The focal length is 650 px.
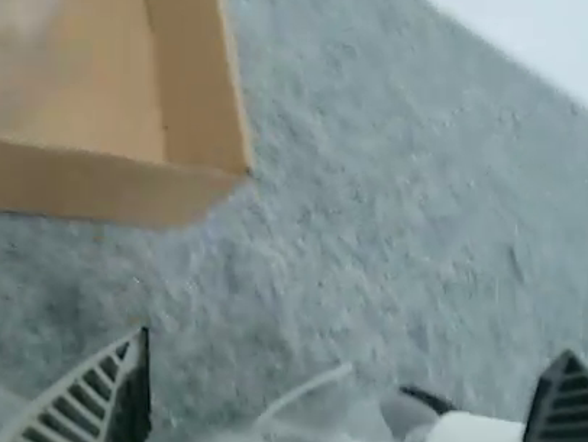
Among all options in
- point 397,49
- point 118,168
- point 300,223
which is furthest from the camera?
point 397,49

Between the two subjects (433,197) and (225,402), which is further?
(433,197)

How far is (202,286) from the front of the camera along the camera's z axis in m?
0.250

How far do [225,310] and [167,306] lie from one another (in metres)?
0.025

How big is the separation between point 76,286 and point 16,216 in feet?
0.103

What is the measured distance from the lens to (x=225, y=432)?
0.760 ft

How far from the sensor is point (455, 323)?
32.1 centimetres

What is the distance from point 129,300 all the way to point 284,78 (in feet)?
0.470

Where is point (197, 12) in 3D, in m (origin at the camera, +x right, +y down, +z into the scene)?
(-0.042, -0.089, 0.287)

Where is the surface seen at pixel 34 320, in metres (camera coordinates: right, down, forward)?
(-0.086, 0.033, 0.208)

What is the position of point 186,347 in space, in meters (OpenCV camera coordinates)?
(-0.040, 0.047, 0.236)

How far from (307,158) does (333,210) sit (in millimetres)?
27

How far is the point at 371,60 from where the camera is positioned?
1.194 ft

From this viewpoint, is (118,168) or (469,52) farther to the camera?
(469,52)

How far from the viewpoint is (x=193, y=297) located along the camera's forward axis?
246 millimetres

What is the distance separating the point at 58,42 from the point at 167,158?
0.202 feet

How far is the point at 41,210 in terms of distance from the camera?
22.4 centimetres

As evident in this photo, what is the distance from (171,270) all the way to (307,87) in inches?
5.06

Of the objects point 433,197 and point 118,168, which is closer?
point 118,168

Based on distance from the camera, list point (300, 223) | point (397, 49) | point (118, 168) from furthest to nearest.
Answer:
1. point (397, 49)
2. point (300, 223)
3. point (118, 168)

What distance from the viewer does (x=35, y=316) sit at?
209 millimetres

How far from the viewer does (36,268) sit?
0.216 metres

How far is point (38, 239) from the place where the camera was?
0.220 m
